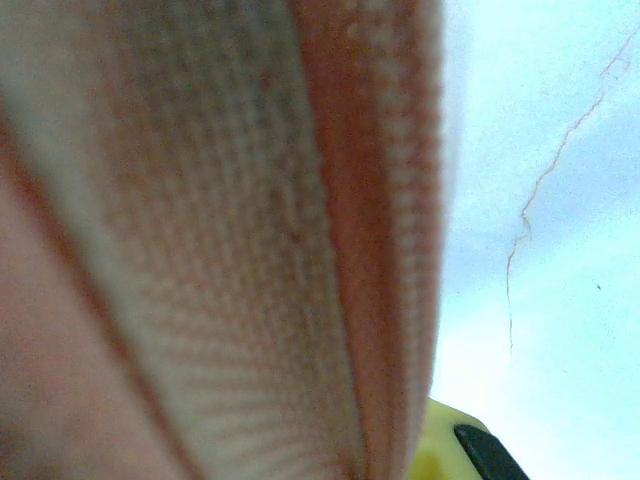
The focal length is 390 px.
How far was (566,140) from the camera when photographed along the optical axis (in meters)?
0.19

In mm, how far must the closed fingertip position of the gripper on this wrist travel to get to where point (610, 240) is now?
164

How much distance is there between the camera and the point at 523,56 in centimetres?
20.1

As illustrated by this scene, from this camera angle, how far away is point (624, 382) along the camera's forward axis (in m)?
0.18

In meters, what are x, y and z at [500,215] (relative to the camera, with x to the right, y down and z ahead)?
(0.101, -0.013, 0.215)

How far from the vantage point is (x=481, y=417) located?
231mm

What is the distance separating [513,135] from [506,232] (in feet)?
0.17

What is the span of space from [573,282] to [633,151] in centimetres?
6.5

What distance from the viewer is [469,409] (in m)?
0.23

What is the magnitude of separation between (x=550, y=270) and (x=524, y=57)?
11.1 cm

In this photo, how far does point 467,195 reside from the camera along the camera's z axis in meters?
0.23

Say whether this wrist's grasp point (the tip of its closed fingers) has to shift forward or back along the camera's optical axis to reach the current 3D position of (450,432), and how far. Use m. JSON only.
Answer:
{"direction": "back", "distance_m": 0.032}

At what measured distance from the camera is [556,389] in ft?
0.66

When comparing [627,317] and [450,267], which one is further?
[450,267]

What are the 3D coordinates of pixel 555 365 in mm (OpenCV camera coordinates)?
(124, 66, 201)

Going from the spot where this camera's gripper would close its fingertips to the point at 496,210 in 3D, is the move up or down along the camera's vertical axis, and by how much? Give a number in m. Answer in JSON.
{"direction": "up", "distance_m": 0.050}

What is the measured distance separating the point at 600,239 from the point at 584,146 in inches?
1.77

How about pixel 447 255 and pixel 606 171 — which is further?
pixel 447 255

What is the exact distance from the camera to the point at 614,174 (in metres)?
0.18

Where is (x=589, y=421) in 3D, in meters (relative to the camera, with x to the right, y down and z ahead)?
(0.135, 0.091, 0.192)

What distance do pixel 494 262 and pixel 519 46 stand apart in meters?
0.12

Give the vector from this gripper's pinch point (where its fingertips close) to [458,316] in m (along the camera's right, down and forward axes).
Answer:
(0.084, 0.013, 0.142)

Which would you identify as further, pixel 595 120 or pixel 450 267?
pixel 450 267

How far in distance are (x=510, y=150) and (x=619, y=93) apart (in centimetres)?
5.0

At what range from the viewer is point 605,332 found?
0.18 metres
